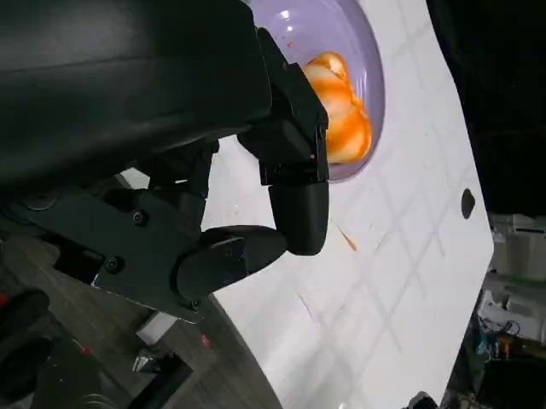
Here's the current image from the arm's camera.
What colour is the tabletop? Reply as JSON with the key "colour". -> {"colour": "white"}
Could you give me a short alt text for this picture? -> Robot gripper beside a plate of food
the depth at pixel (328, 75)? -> It's about 29.4 cm away.
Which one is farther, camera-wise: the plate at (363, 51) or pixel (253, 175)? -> The farther one is the plate at (363, 51).
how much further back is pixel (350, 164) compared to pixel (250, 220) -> Pixel (350, 164) is 6.1 cm farther back.
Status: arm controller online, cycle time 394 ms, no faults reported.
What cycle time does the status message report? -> 394 ms
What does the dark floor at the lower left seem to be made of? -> Wood or wood-look planks
